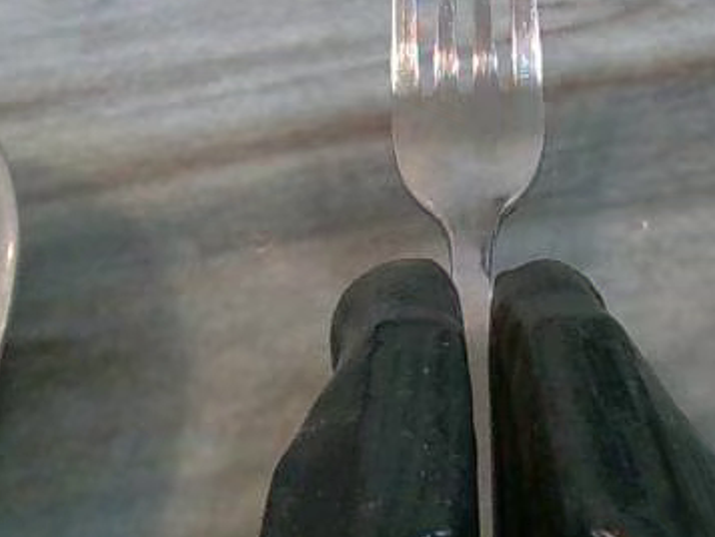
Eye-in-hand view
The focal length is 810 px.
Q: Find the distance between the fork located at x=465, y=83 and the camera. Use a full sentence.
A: The distance from the camera to the fork located at x=465, y=83 is 14.1 cm.
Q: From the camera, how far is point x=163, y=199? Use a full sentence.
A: The distance from the camera to point x=163, y=199 is 15.7 cm.
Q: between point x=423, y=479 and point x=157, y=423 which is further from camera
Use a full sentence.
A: Of point x=423, y=479 and point x=157, y=423, the one with the larger depth is point x=157, y=423.
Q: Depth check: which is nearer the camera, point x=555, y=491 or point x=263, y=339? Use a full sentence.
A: Between point x=555, y=491 and point x=263, y=339, the one closer to the camera is point x=555, y=491.
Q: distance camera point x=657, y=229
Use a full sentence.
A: From the viewpoint of this photo, point x=657, y=229 is 13.2 cm away.
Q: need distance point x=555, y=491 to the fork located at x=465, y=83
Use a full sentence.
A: The estimated distance from the fork located at x=465, y=83 to point x=555, y=491 is 9.3 cm.
